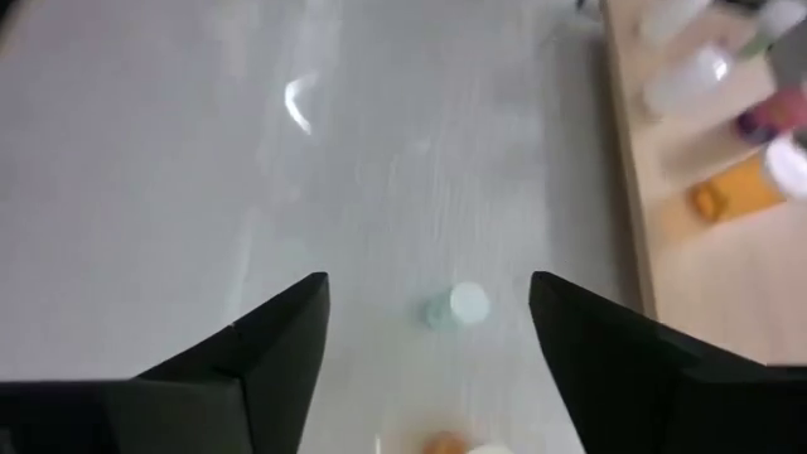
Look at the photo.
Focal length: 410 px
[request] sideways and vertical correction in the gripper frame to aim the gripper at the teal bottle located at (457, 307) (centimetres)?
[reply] 2.3 cm to the right and 7.8 cm down.
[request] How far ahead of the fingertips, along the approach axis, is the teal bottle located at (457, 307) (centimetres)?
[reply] About 11.9 cm.
